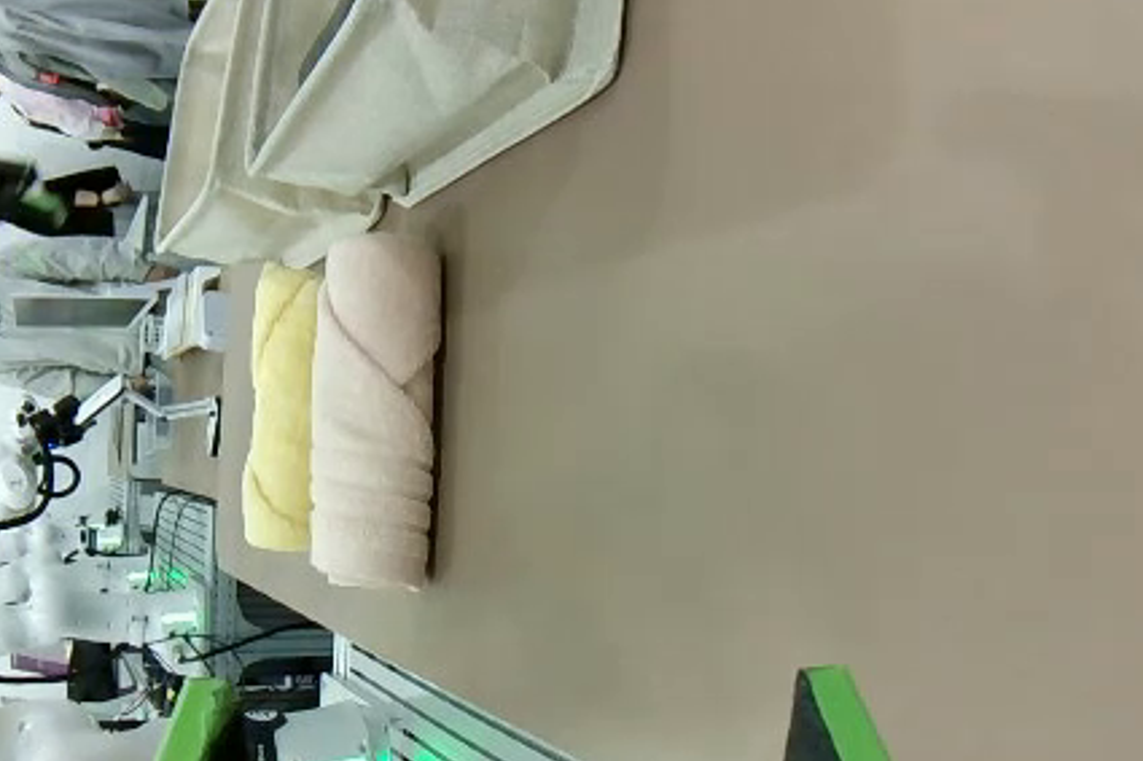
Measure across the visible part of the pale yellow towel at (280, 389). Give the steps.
Physical size ≈ 21.4 cm
Edges: (274, 550), (285, 267)
Size in the image = √((285 - 274)² + (550 - 267)²) = 283 px
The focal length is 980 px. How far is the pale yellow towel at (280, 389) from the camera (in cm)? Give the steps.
Depth = focal length × physical size / size in the image = 980 × 21.4 / 283 = 74.1 cm
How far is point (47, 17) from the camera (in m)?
2.151
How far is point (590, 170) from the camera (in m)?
0.459
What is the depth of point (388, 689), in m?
1.045
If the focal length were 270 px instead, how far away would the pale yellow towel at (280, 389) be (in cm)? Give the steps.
Depth = focal length × physical size / size in the image = 270 × 21.4 / 283 = 20.4 cm
